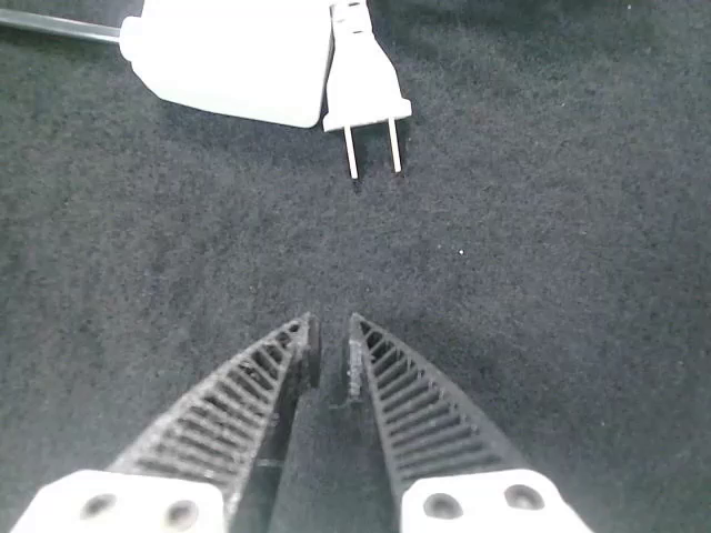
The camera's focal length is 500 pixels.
d(the socket block at pixel (228, 50), the surface at (541, 446)): 0.135 metres
the small plug at pixel (366, 93) depth from viewpoint: 0.137 metres
distance from camera to the socket block at pixel (228, 50): 0.132 metres
the surface at (688, 500) camera depth: 0.136 metres
line length the surface at (547, 424) to the small plug at pixel (366, 93): 0.103 metres
measured depth of the surface at (30, 432): 0.137 metres
